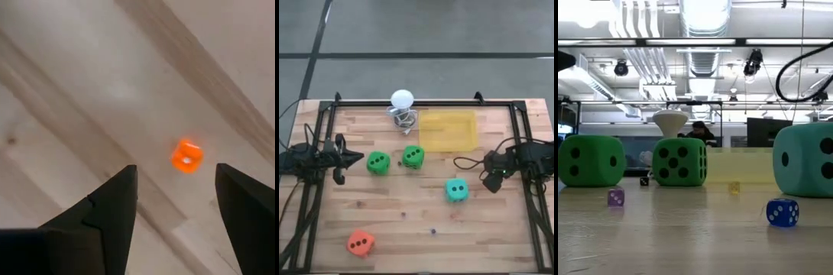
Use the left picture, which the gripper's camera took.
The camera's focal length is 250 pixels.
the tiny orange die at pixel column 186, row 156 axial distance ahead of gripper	1.5 in
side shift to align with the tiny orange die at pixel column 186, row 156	right 0.2 in
